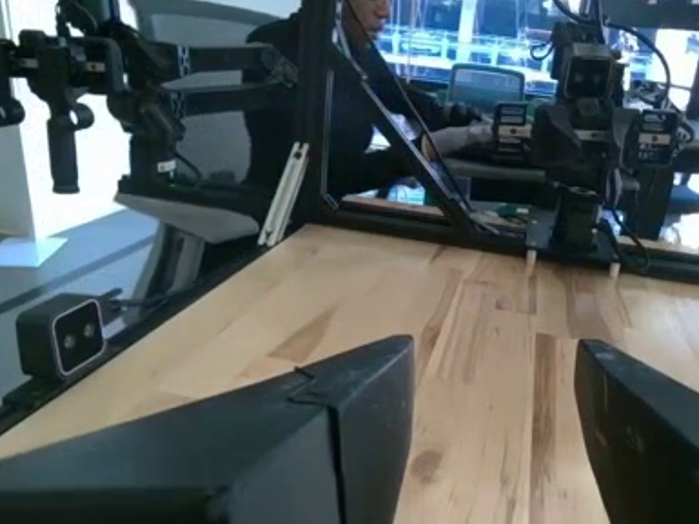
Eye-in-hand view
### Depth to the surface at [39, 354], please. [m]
0.415 m

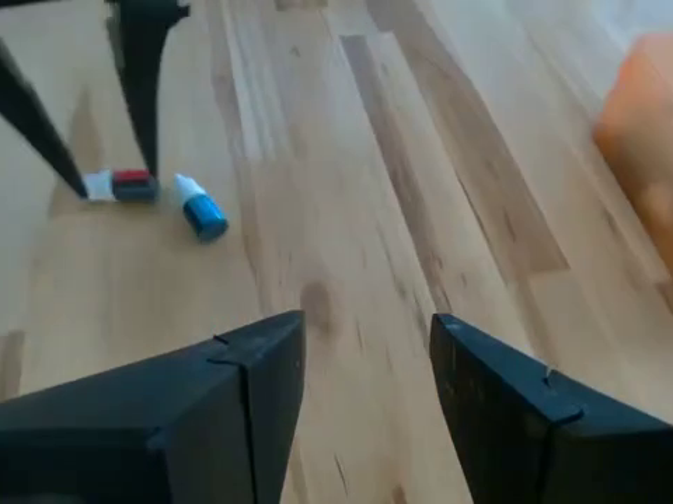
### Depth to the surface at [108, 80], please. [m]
0.330 m

